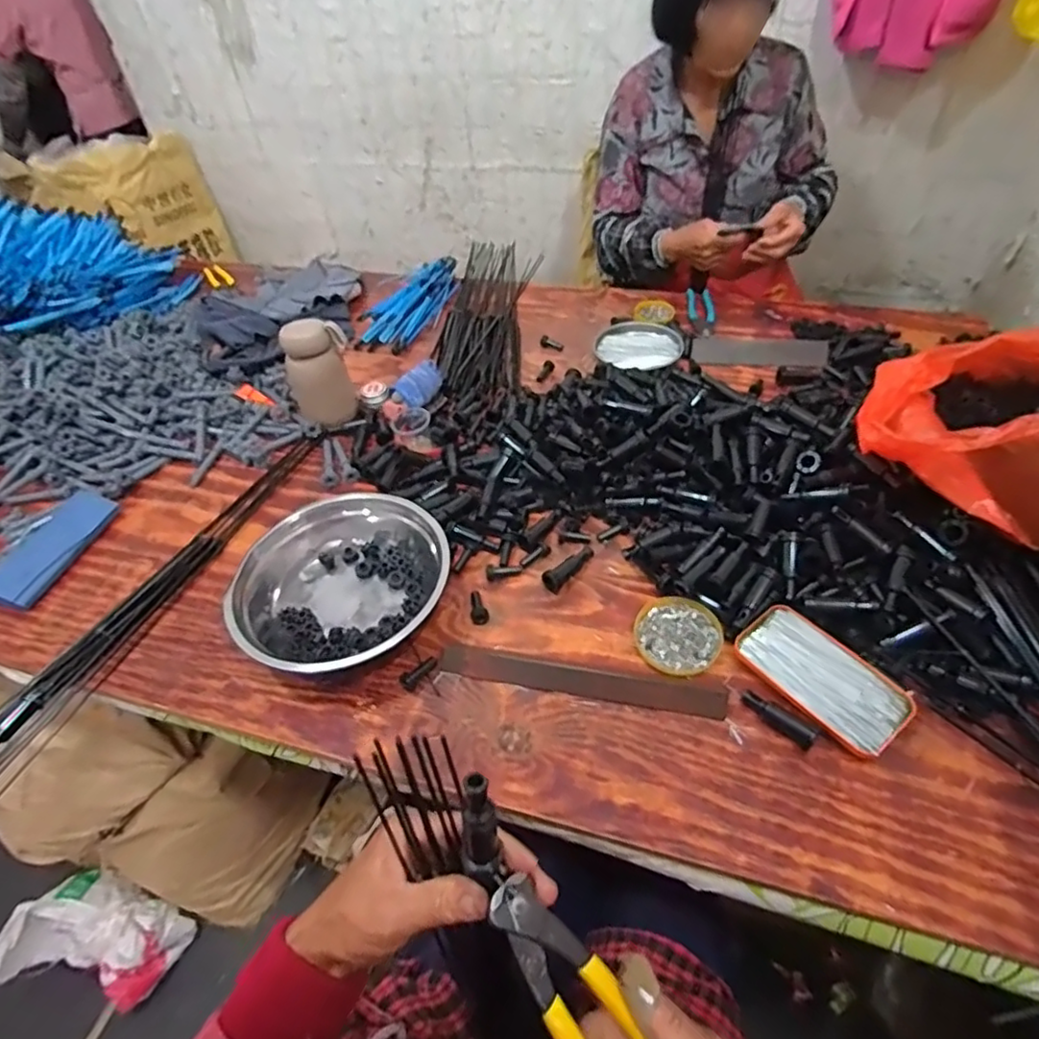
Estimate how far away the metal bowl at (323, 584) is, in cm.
63.8
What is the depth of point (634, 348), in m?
0.959
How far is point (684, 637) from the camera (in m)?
0.602
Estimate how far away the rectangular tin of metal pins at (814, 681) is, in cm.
55.9
